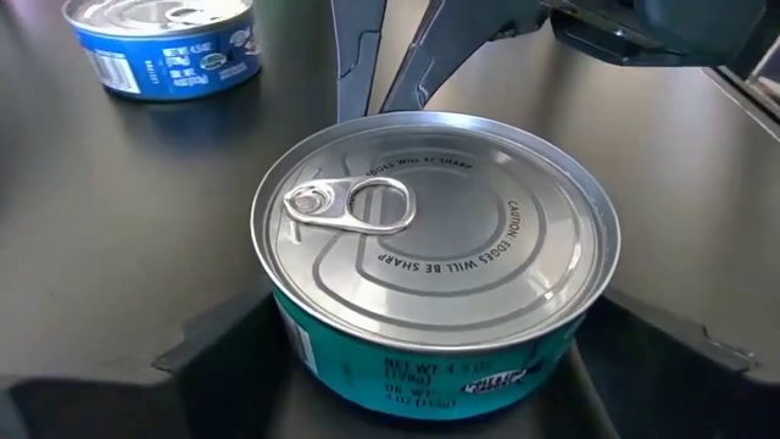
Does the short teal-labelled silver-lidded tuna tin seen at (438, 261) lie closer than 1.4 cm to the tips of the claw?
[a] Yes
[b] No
b
